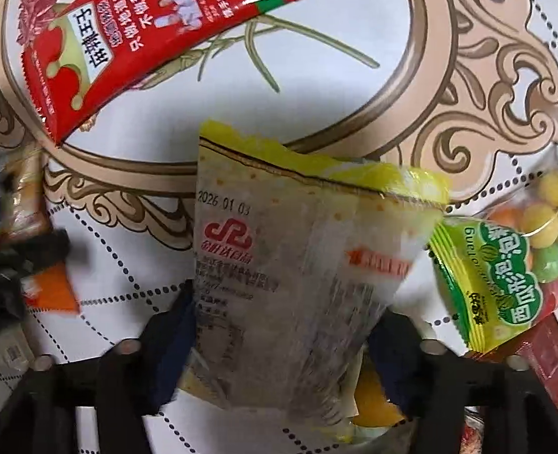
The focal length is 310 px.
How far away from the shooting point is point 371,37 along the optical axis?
8.1 cm

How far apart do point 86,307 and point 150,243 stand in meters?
0.062

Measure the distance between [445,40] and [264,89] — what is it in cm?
6.5

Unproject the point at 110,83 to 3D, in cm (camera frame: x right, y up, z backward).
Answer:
(-6.5, 5.3, -9.5)

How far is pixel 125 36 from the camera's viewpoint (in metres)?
0.089

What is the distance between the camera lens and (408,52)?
0.266 feet

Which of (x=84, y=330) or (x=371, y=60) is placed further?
(x=84, y=330)

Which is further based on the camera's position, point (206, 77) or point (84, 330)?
point (84, 330)

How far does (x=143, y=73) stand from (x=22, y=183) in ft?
0.304

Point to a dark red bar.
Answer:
[556, 367]

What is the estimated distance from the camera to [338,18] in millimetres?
80

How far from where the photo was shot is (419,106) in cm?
8.7

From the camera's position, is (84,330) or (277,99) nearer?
(277,99)

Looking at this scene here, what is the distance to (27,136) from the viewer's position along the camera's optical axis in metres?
0.109

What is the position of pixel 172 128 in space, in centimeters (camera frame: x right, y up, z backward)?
(-3.7, 3.3, -9.8)

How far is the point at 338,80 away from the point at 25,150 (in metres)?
0.147

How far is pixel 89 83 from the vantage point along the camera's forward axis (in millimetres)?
96

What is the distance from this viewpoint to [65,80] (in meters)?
0.097
